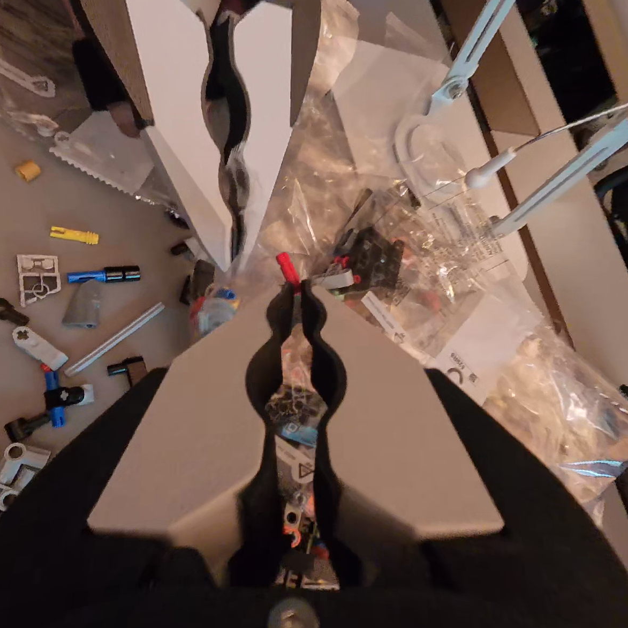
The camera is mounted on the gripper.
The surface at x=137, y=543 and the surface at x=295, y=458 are 14.7 cm apart.
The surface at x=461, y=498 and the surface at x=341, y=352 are 4.1 cm apart.
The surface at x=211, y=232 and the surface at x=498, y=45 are 49.5 cm apart.
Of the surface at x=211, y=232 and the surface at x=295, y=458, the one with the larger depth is the surface at x=295, y=458.
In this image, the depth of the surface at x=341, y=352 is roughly 10.0 cm.
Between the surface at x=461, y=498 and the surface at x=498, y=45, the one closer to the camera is the surface at x=461, y=498.
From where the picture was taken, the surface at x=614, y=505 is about 35.9 cm away.
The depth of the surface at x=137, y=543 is 6.0 cm.
